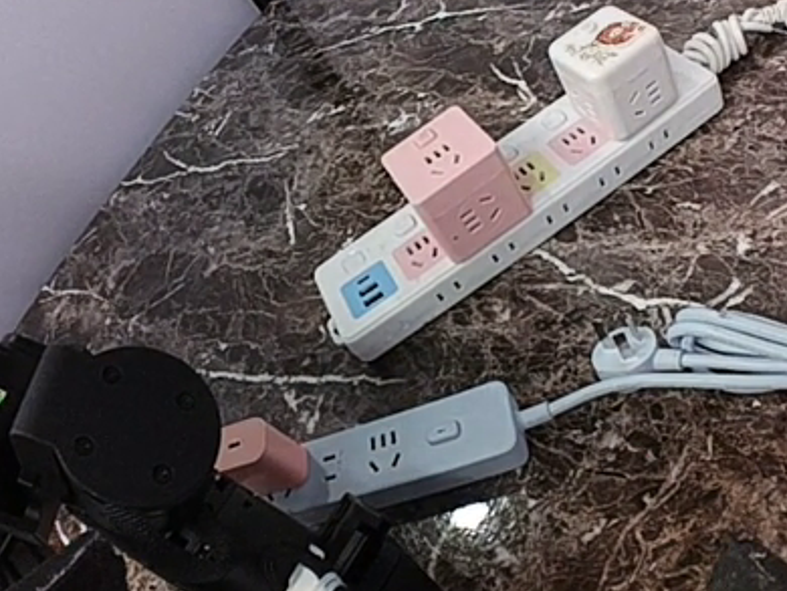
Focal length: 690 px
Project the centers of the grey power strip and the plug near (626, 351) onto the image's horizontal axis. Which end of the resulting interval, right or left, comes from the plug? right
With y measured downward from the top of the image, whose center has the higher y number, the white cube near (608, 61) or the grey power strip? the grey power strip
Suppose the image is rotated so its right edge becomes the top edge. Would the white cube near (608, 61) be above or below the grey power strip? above
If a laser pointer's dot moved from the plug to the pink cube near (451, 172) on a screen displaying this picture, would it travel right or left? left
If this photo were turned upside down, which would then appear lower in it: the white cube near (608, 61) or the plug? the white cube
